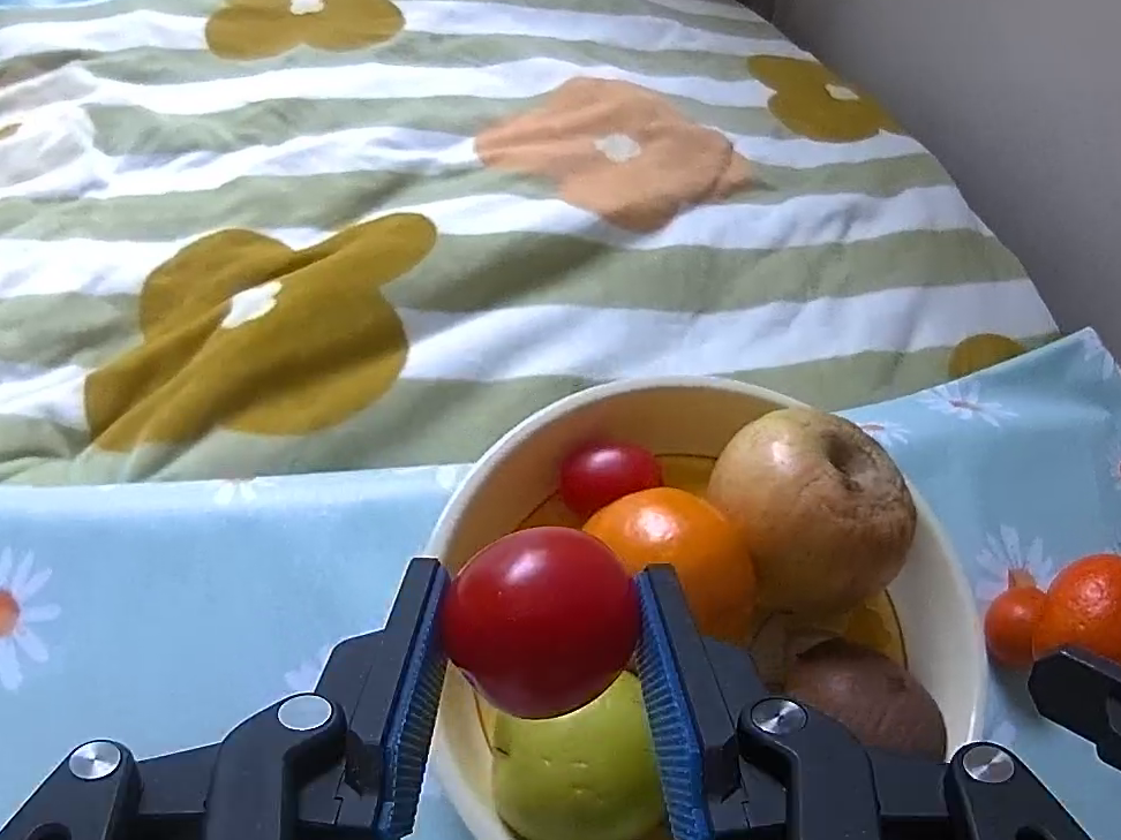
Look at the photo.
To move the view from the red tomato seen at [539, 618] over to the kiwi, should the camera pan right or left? right
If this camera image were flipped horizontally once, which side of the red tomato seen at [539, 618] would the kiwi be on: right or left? left
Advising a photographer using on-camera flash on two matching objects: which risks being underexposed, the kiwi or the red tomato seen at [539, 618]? the kiwi
